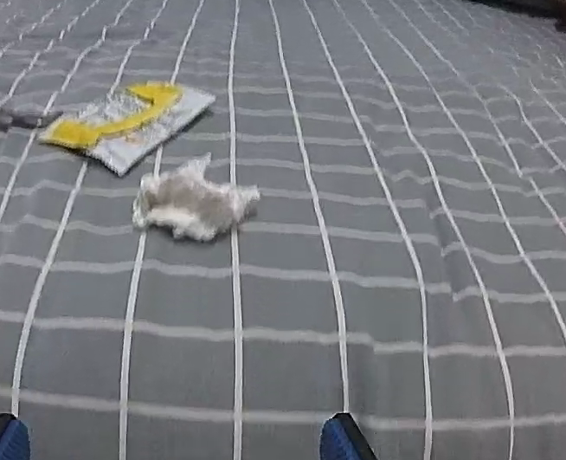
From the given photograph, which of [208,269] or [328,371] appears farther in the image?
[208,269]

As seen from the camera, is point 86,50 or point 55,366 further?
point 86,50

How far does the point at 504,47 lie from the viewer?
0.710 m

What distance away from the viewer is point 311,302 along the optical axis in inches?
9.94

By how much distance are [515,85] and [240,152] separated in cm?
37.5

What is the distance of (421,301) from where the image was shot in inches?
10.57

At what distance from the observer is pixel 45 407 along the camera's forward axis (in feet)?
0.670

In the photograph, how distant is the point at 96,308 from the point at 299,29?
1.619 feet

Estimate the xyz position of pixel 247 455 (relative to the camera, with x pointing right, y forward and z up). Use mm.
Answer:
(-12, 209, -94)

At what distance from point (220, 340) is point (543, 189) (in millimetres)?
301

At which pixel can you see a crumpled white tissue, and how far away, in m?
[193,200], 0.271 m

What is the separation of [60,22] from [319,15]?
1.132 ft

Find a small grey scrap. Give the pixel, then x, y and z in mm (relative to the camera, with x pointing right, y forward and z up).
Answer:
[11, 113], at (-209, 376, 97)

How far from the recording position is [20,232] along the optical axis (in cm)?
27.5

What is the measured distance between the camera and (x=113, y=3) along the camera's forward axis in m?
0.668

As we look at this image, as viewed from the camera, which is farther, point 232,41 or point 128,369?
point 232,41

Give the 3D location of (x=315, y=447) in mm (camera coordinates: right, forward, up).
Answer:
(16, 216, -92)

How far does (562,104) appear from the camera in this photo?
0.530m

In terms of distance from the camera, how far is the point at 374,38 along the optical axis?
0.628 metres
